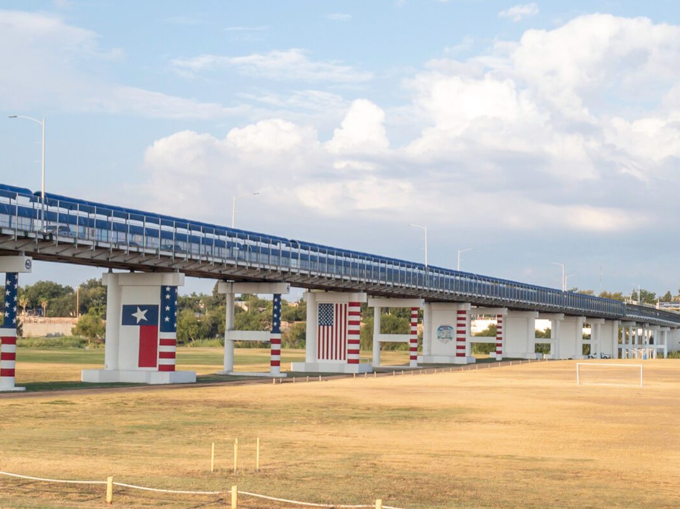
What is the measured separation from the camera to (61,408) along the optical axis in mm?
50449

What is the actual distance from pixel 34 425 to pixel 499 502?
23074 mm

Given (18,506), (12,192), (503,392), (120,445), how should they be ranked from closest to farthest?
(18,506) < (120,445) < (12,192) < (503,392)

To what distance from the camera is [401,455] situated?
3556 cm

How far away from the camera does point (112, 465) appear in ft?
104

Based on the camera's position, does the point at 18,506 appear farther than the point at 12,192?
No

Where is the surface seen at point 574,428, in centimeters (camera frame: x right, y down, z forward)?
(1030, 768, 4588)

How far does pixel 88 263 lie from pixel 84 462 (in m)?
38.6

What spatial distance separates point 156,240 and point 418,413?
2529 centimetres

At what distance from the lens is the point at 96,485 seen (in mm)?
27135

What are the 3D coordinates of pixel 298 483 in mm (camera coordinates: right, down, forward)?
(-1131, 6348, 29123)

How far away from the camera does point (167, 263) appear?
71853mm

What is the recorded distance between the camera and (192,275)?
7866 cm

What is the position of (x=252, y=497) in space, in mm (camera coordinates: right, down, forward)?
(-2161, 6046, 26249)

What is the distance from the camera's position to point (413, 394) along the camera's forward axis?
66.8 metres

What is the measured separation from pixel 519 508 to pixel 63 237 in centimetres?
4134

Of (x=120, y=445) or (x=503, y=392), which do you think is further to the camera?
(x=503, y=392)

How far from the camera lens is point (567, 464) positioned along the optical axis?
33.8 metres

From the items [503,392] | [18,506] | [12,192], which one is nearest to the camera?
[18,506]

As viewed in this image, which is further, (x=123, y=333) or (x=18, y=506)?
(x=123, y=333)

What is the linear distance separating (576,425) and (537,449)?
10135 millimetres

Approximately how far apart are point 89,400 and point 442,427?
1978 centimetres

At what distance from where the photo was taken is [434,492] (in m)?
27.9
